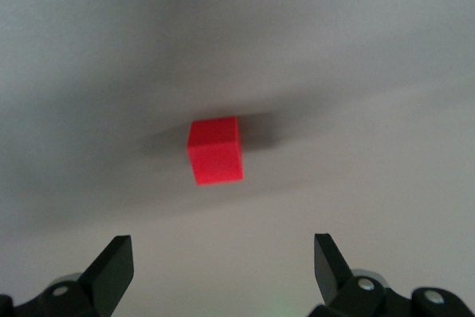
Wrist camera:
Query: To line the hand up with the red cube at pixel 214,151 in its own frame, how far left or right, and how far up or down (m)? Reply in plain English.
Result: In the gripper's own frame, pointing the fingers straight at the red cube at pixel 214,151 calls for a shift of 0.009m left and 0.038m up.
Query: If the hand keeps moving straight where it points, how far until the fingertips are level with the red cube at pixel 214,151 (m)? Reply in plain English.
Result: In the gripper's forward direction, the gap from the tips to the red cube at pixel 214,151 measures 0.050m.
